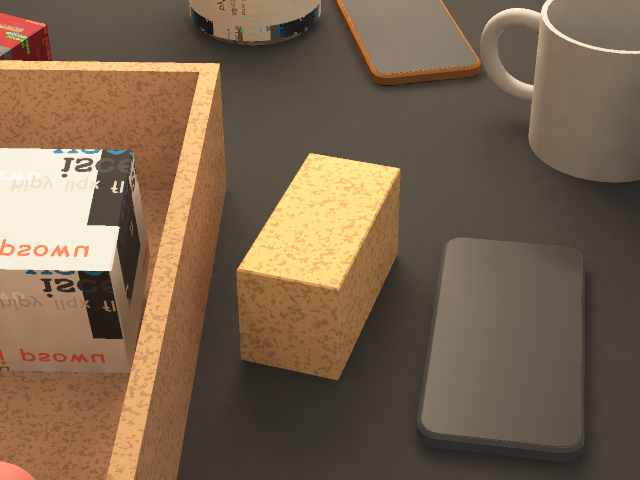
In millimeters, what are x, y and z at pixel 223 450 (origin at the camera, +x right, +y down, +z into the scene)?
(-40, 88, 554)

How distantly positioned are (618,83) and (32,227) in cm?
31.3

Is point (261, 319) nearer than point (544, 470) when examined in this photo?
No

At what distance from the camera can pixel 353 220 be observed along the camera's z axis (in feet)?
1.96

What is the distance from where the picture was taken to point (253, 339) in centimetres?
59.0

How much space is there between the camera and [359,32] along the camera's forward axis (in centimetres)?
84.5

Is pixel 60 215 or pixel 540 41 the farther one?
pixel 540 41

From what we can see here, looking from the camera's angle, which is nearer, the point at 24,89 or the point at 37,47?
the point at 24,89

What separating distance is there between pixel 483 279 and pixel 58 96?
0.24 meters

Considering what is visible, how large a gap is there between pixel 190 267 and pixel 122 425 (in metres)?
0.13

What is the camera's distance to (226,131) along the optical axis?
76.3 centimetres

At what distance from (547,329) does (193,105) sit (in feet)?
0.65

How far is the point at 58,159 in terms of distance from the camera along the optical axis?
0.58 m

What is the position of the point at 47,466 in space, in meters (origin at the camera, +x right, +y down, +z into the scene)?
(-0.112, 0.093, 0.543)

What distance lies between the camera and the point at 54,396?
577 mm

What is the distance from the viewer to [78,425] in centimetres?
56.2

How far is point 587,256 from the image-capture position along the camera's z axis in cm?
66.3
